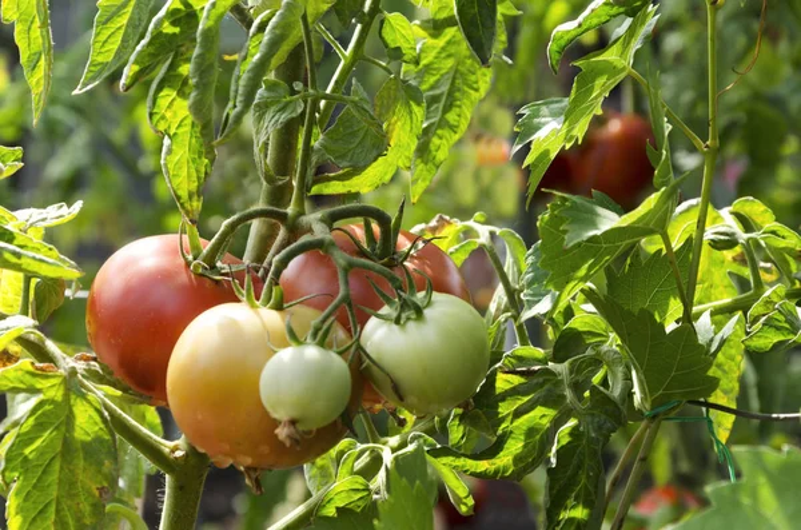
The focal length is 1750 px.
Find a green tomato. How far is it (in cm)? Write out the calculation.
Position in the image: (429, 355)
Endpoints: (366, 375), (486, 337)
Size in the image = √((486 − 366)² + (375 − 337)²) = 126 px
Actual size ≈ 4.8 cm
Distance from the camera = focal length × actual size / size in the image = 1750 × 4.8 / 126 = 66.7 cm
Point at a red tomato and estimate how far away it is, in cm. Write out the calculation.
Position in the image: (362, 293)
Endpoints: (282, 287), (459, 274)
Size in the image = √((459 − 282)² + (287 − 274)²) = 177 px
Actual size ≈ 7.4 cm
Distance from the camera = focal length × actual size / size in the image = 1750 × 7.4 / 177 = 73.2 cm
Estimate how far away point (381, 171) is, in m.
0.794
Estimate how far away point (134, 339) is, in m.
0.735
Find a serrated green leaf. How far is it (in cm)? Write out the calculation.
Position in the image: (586, 96)
Endpoints: (529, 199), (652, 7)
Size in the image = √((652 − 529)² + (199 − 7)²) = 228 px
Actual size ≈ 9.8 cm
Distance from the camera = focal length × actual size / size in the image = 1750 × 9.8 / 228 = 75.2 cm
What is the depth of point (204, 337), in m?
0.669
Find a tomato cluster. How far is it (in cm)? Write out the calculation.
Position in the image: (267, 358)
Endpoints: (91, 342), (487, 350)
Size in the image = √((487 − 91)² + (350 − 342)²) = 396 px
Actual size ≈ 15.2 cm
Distance from the camera = focal length × actual size / size in the image = 1750 × 15.2 / 396 = 67.2 cm
